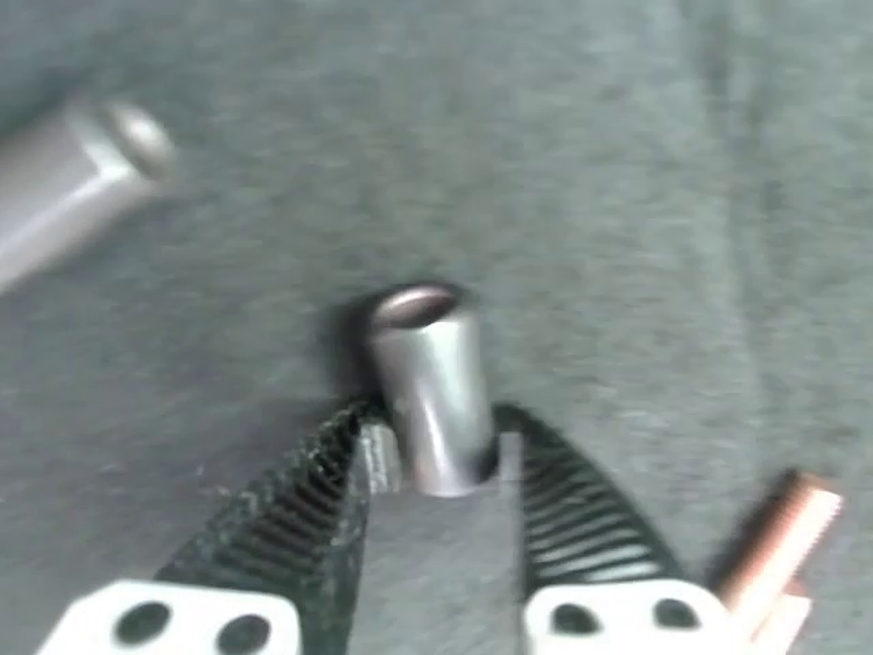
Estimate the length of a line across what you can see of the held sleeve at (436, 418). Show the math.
Physical size ≈ 4.1 cm
Edge pixels: (413, 285), (450, 496)
Size in the image = √((450 − 413)² + (496 − 285)²) = 214 px
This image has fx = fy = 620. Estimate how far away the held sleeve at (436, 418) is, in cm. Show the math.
Distance = focal length × physical size ÷ size in the image = 620 × 4.1 ÷ 214 = 11.9 cm
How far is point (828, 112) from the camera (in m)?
0.108
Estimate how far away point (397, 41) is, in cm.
10.3
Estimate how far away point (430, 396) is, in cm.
11.0
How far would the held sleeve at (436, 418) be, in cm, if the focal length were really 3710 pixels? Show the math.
Distance = focal length × physical size ÷ size in the image = 3710 × 4.1 ÷ 214 = 71.1 cm
